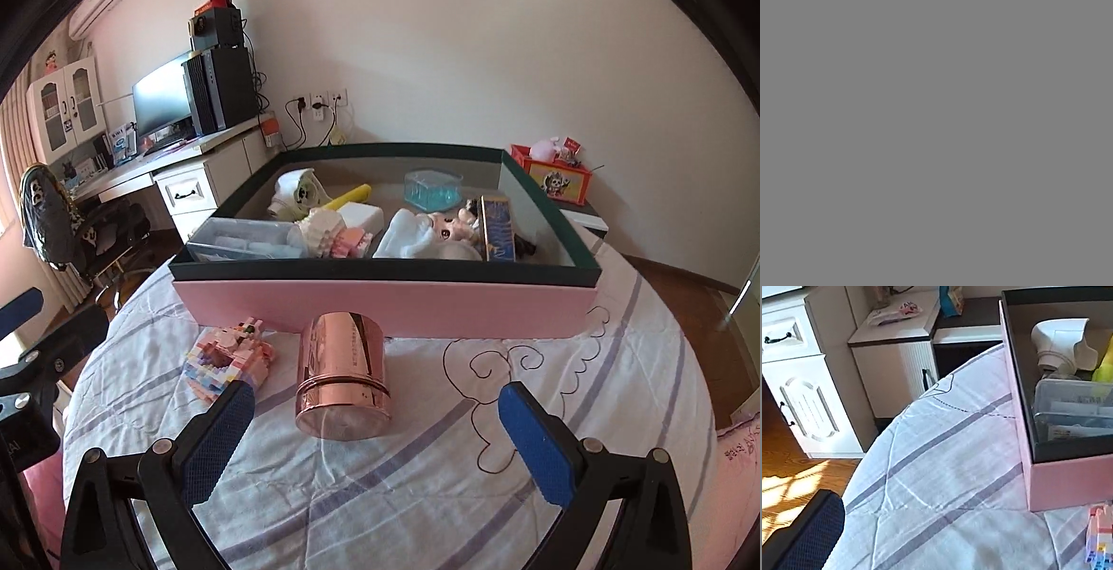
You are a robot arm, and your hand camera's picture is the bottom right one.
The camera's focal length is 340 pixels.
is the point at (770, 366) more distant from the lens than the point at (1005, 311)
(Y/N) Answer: Y
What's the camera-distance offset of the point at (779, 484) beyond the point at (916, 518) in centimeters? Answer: 106.6
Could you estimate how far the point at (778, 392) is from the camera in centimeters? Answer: 111.9
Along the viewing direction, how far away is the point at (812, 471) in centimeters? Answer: 130.5
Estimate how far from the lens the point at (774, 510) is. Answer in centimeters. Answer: 117.4
